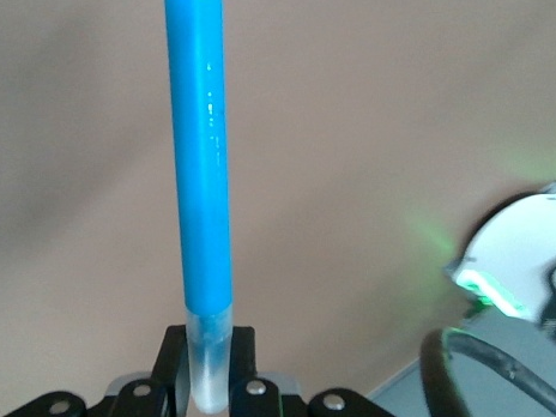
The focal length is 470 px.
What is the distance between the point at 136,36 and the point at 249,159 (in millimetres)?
146

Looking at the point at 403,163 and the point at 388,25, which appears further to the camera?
the point at 403,163

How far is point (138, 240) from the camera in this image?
0.411 meters

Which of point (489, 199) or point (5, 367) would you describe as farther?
point (489, 199)

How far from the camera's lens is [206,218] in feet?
0.447

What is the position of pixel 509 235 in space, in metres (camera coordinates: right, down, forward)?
(0.282, 0.032, 0.591)

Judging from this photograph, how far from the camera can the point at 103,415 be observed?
113 mm

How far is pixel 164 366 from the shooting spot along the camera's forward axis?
0.133 meters

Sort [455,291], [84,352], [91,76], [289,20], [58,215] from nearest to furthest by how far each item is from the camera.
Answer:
[91,76] < [289,20] < [58,215] < [84,352] < [455,291]

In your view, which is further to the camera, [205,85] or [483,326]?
[483,326]

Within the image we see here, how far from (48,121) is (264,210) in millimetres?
212

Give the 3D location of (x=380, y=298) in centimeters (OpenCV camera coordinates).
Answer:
(13.5, 12.0, 63.8)

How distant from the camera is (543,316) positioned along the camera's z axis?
556 mm

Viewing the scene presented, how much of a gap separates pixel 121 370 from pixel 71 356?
67mm

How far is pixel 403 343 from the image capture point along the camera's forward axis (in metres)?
0.746

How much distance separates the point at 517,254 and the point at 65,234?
50.8cm

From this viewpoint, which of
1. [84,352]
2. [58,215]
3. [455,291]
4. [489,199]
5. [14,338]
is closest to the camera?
[58,215]

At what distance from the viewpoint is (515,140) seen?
53.7 centimetres

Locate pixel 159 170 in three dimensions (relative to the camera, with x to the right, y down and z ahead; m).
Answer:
(-0.097, -0.031, 0.374)

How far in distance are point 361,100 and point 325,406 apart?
33.9 cm

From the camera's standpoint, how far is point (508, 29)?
42.8 cm

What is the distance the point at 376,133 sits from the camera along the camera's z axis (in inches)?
17.53

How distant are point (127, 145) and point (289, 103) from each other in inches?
5.35
